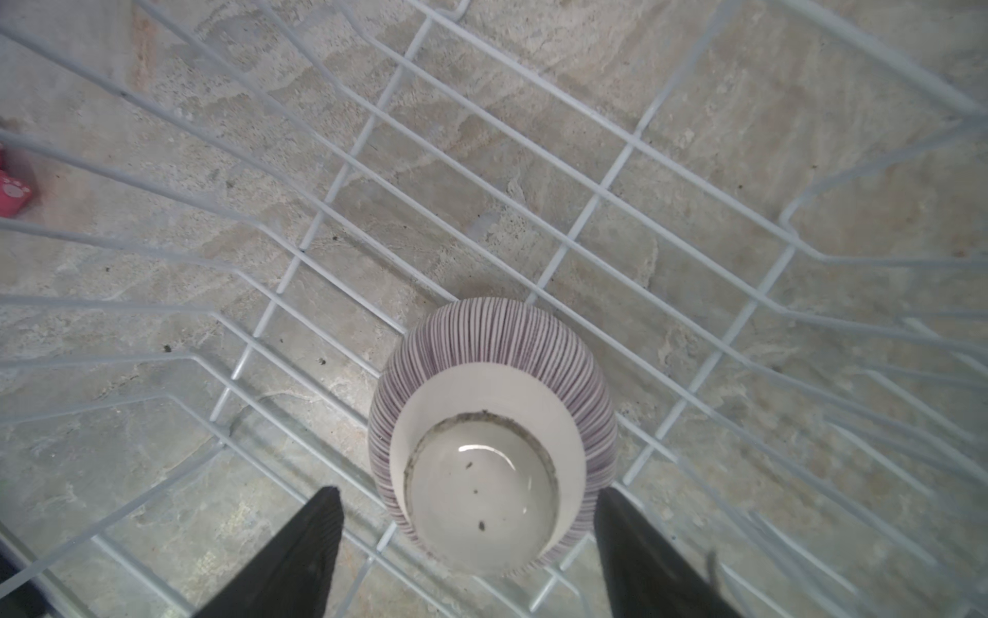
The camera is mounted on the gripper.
how do i move the hand so it points straight at the pink-striped ribbed bowl @ (492, 434), left/right and up/down
In centimetres, please. Round it. Reply in plain English. Answer: Lining up the fingers on the pink-striped ribbed bowl @ (492, 434) means moving them 1 cm right and 1 cm up.
